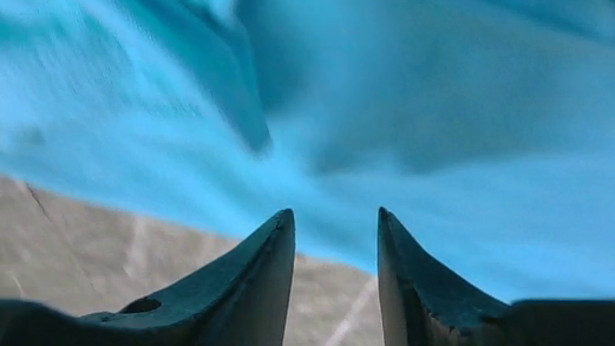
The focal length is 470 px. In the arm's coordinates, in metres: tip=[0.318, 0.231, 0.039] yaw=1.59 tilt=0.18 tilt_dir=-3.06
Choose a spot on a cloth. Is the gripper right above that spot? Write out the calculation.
Cloth: pixel (481, 60)
Going straight down, the gripper lands at: (337, 177)
Error right in the image ≈ 0.044 m
Error up in the image ≈ 0.046 m
Image right, in the arm's axes = (cos(yaw), sin(yaw)) = (cos(1.59), sin(1.59)) = (-0.019, 1.000)
Image up, in the arm's axes = (-sin(yaw), cos(yaw)) = (-1.000, -0.019)
Move = error right · image right + error up · image up = 0.044 · (-0.019, 1.000) + 0.046 · (-1.000, -0.019) = (-0.047, 0.043) m
New position = tip + move = (0.318, 0.231) + (-0.047, 0.043) = (0.271, 0.274) m
Distance to move = √((-0.047)² + 0.043²) = 0.064 m
Lined up (within 0.02 m)? 0.064 ≥ 0.02, so no
